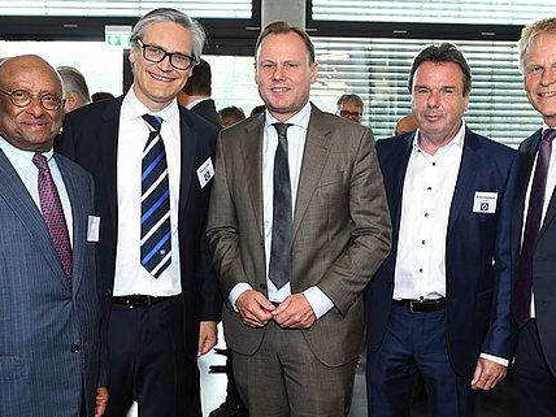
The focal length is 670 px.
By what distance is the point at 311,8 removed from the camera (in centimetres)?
711

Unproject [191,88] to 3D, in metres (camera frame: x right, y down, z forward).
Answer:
(-0.51, -0.71, 3.98)

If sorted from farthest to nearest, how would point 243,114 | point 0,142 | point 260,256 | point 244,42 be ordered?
point 244,42 > point 243,114 > point 260,256 > point 0,142

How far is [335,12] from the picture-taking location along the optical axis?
715cm

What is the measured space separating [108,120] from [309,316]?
3.47 ft

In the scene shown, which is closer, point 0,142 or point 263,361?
point 0,142

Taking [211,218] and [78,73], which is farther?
[78,73]

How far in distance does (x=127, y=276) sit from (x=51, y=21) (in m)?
5.33

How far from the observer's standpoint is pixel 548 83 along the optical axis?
2.38 meters

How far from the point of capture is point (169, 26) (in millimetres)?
2544

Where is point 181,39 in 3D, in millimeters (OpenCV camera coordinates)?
(-367, -641, 2550)

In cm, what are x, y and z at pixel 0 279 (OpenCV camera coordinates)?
(-76, 20, 185)

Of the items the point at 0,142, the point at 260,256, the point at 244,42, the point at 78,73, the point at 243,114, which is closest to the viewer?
the point at 0,142

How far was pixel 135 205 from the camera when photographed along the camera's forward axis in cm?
248

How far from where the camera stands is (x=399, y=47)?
728cm

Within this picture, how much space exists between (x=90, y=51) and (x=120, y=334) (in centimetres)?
525

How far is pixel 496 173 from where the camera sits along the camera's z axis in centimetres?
253

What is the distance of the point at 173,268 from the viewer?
2510mm

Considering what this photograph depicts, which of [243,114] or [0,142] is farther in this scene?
[243,114]

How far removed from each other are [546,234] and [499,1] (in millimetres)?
5665

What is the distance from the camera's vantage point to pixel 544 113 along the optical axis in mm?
2426

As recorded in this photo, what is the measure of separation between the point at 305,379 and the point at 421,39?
5.65 metres

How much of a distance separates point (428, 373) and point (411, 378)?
0.38 feet
